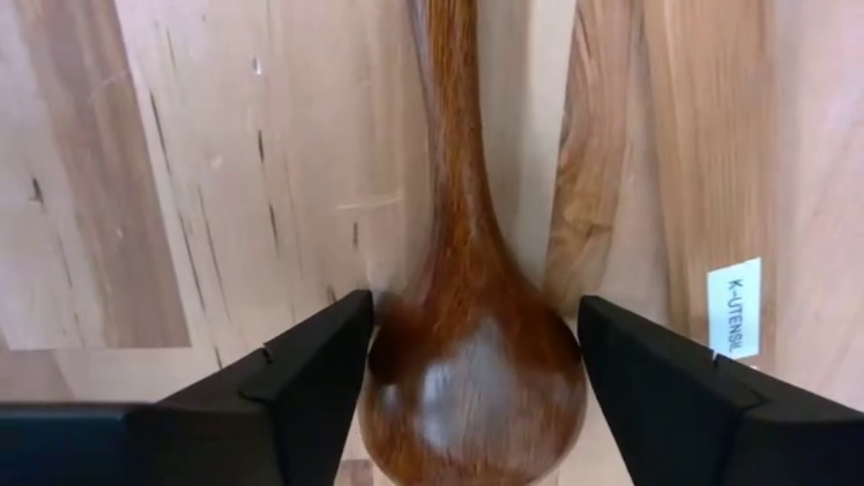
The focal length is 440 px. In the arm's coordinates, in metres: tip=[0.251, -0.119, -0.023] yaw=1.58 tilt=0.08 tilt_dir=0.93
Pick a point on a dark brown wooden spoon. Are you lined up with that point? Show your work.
Dark brown wooden spoon: pixel (466, 365)
Spot straight below the gripper: (475, 322)
Offset right in the image ≈ -0.005 m
Offset up in the image ≈ 0.004 m
Image right, in the arm's axes = (cos(yaw), sin(yaw)) = (cos(1.58), sin(1.58)) = (-0.009, 1.000)
Image up, in the arm's axes = (-sin(yaw), cos(yaw)) = (-1.000, -0.009)
Move = offset right * image right + offset up * image up = -0.005 * (-0.009, 1.000) + 0.004 * (-1.000, -0.009) = (-0.004, -0.005) m
Goal = tip + move = (0.251, -0.119) + (-0.004, -0.005) = (0.247, -0.124) m
Length of the move = sqrt((-0.004)^2 + (-0.005)^2) = 0.006 m
Lined up (within 0.02 m)? 0.006 < 0.02, so yes
